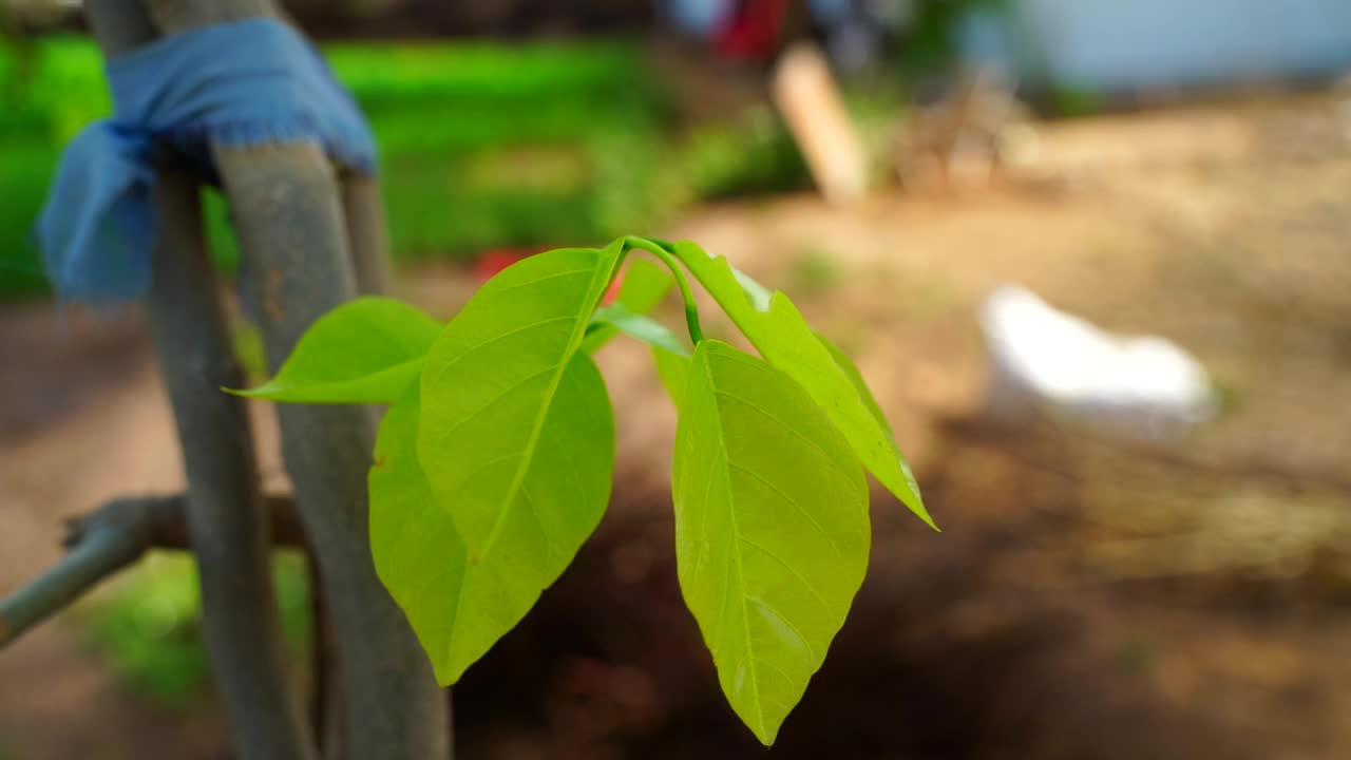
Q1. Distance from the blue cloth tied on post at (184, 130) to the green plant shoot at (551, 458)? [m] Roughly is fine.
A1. 0.20 m

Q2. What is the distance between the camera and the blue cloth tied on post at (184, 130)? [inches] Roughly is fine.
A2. 19 in

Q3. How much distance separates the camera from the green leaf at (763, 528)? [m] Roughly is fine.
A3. 0.35 m

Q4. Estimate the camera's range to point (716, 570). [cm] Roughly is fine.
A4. 34 cm

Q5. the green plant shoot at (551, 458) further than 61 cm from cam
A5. No

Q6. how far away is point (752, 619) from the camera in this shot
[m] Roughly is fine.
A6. 0.34 m

